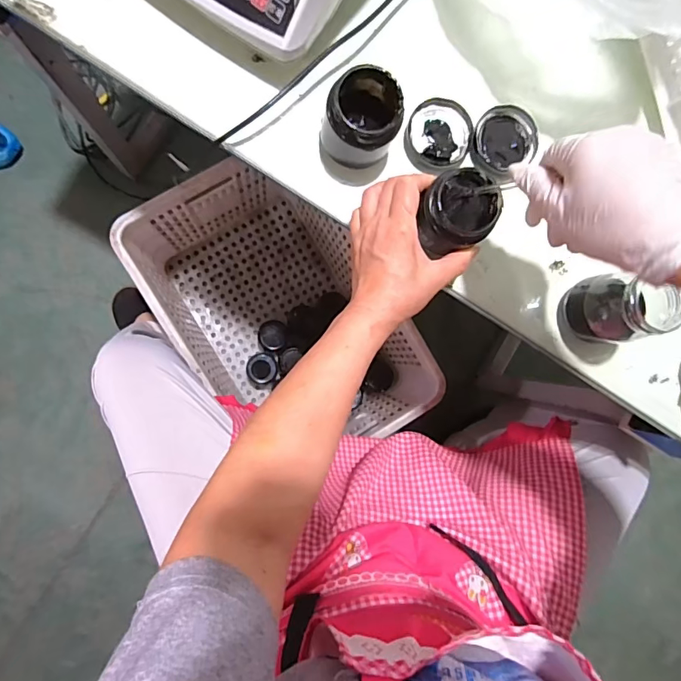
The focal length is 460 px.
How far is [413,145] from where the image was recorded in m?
0.453

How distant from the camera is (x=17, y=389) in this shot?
95.7 cm

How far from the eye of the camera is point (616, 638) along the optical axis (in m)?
1.142

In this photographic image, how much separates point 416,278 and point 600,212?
0.150 meters

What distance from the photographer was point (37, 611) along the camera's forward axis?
93.2 centimetres

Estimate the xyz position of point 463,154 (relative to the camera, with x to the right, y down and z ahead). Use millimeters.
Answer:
(121, -184, 464)

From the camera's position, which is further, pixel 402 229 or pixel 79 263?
pixel 79 263

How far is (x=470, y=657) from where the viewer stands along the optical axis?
1.061 feet

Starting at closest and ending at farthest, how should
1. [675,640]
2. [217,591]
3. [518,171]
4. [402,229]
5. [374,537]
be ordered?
[217,591], [518,171], [402,229], [374,537], [675,640]

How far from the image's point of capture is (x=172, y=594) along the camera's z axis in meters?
0.242

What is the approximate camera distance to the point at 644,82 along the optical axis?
490 mm

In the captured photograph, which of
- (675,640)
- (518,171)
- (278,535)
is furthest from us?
(675,640)

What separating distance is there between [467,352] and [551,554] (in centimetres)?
57.8

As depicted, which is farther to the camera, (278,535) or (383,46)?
(383,46)

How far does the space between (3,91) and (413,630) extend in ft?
4.072

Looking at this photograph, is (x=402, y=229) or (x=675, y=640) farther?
(x=675, y=640)

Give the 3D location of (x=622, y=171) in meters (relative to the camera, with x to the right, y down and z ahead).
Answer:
(0.168, -0.100, 0.282)

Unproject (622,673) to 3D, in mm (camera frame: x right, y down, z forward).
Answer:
(698, 825, 1128)

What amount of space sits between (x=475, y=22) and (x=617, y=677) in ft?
4.675

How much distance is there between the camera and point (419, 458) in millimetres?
657

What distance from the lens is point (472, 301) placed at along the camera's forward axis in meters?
0.466

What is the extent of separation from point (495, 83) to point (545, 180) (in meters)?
0.235

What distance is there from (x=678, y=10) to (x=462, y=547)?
1.762 ft
